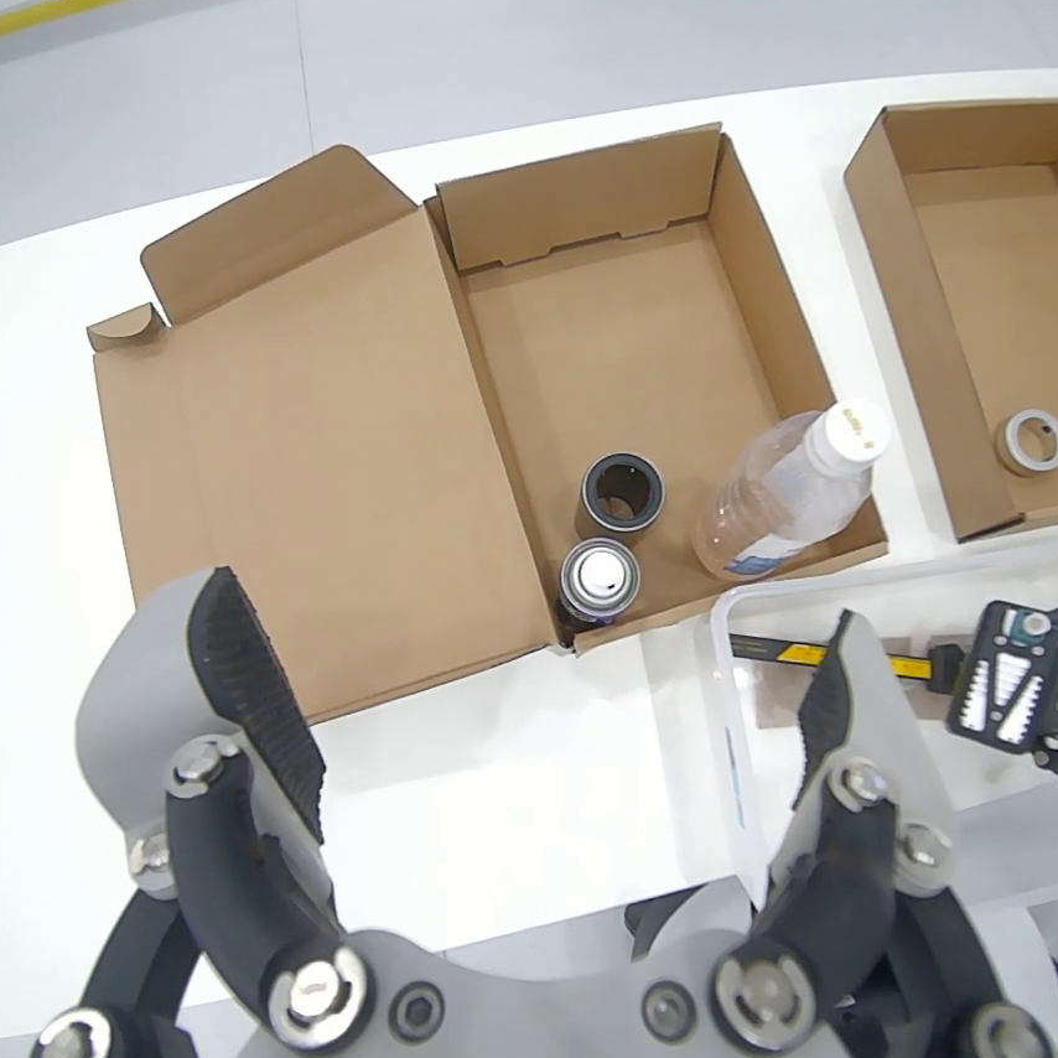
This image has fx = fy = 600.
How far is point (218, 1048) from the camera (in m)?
1.08
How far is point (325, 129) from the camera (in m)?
1.36
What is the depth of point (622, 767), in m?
0.41
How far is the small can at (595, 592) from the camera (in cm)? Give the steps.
Real span ≈ 4.6 cm
Edge pixels: (573, 548), (611, 623)
Apparent span = √((611 - 573)² + (623 - 548)²) = 84 px
Distance = focal length × real span / apparent span = 600 × 4.6 / 84 = 32.9 cm
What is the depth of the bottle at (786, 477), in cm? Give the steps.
Real span ≈ 6.0 cm
Edge pixels: (761, 437), (824, 539)
Apparent span = √((824 - 761)² + (539 - 437)²) = 120 px
Distance = focal length × real span / apparent span = 600 × 6.0 / 120 = 30.0 cm
